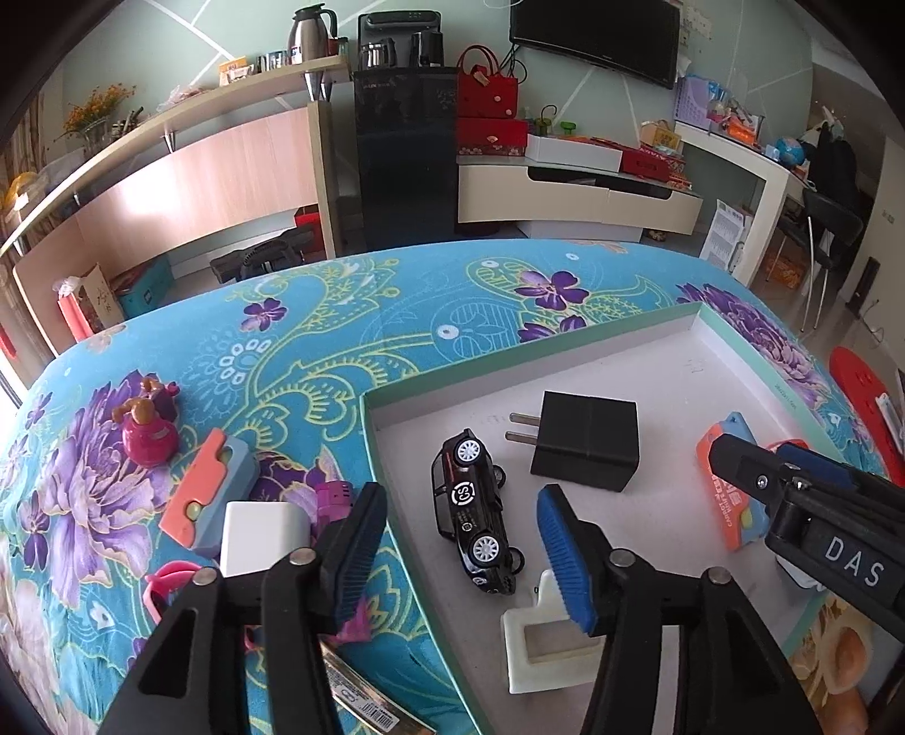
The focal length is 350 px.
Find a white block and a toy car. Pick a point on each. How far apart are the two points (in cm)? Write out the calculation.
White block: at (259, 532), depth ≈ 12.9 cm
Toy car: at (466, 478), depth ≈ 14.0 cm
Offset in the image plane ≈ 9.7 cm
Depth offset = 14.0 − 12.9 = 1.1 cm
Straight-line distance = √(offset in the image plane² + depth offset²) = √(9.7² + 1.1²) = 9.8 cm
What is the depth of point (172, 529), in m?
0.125
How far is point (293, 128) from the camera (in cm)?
82.7
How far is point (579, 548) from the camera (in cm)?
7.9
